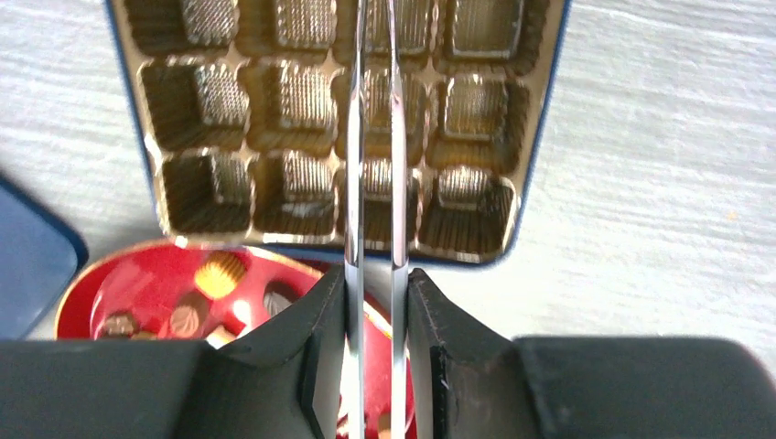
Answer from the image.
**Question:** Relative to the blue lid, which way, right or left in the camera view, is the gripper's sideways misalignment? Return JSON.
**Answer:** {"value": "right"}

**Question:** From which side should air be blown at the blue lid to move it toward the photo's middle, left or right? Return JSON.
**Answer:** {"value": "left"}

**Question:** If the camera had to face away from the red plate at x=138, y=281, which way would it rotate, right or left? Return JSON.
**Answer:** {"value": "right"}

